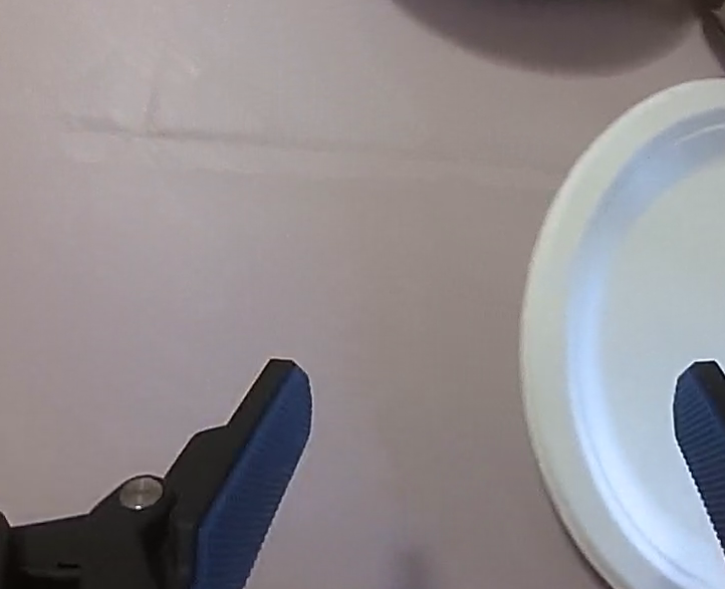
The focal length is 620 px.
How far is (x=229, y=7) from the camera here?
23.5 centimetres

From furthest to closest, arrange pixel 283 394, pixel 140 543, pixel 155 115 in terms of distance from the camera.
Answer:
pixel 155 115 → pixel 283 394 → pixel 140 543

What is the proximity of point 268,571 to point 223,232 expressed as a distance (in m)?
0.115

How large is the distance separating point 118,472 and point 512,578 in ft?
0.439

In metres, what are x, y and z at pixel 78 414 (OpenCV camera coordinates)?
(-0.100, 0.043, 0.197)

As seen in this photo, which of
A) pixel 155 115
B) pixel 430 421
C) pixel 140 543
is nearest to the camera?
pixel 140 543

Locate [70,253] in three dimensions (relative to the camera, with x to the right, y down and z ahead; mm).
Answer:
(-108, -12, 210)

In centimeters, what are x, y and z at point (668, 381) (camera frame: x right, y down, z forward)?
(10.6, 3.4, 19.9)

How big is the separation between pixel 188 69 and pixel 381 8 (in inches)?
3.27

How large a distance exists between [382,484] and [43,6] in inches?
9.71

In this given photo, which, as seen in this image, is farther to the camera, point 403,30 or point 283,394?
point 403,30

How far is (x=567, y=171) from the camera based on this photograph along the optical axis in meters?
0.220

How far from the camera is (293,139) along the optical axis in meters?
0.221

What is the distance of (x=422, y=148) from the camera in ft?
0.726

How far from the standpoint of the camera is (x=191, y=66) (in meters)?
0.228

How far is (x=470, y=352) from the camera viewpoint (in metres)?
0.204

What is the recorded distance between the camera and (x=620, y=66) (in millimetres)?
232

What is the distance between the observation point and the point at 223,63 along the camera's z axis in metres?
0.229

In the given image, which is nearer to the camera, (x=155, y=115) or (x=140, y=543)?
(x=140, y=543)

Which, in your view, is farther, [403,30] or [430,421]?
[403,30]

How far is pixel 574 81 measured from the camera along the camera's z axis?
23.0 centimetres

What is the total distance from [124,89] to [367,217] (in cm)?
11.2

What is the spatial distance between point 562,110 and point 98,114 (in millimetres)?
185
